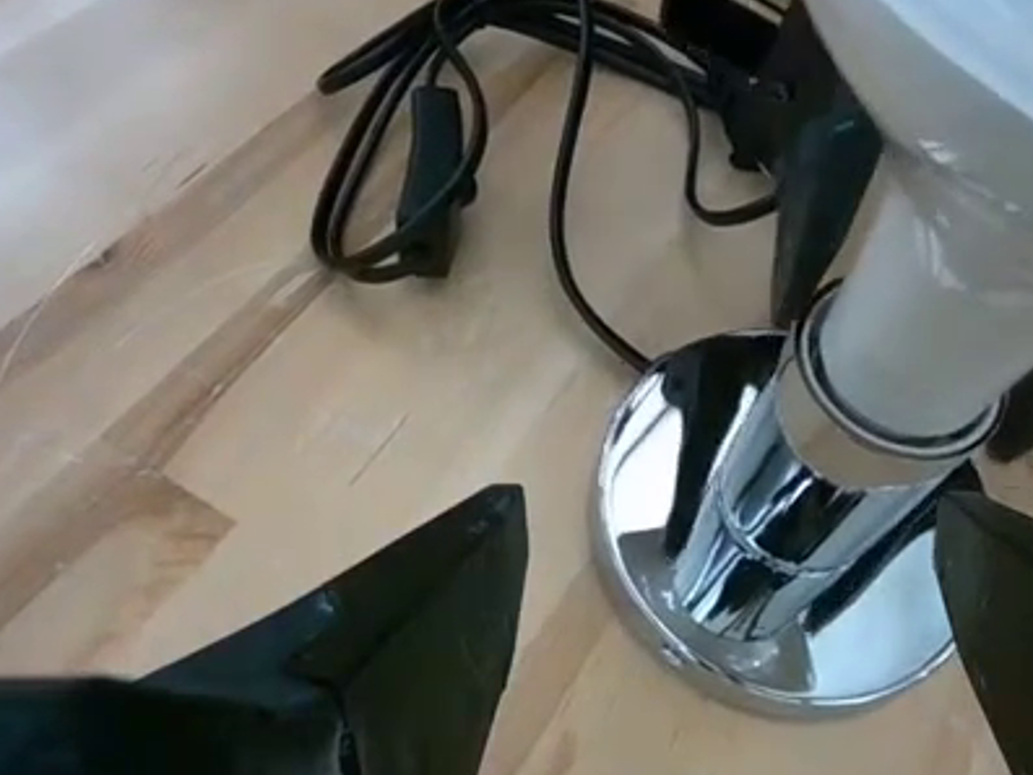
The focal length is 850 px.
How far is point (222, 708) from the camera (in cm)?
4.6
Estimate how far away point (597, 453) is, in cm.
22.0
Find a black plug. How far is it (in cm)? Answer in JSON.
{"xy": [435, 110], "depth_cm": 25.0}
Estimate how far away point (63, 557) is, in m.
0.189
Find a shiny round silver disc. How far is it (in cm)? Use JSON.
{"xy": [859, 648], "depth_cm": 19.2}
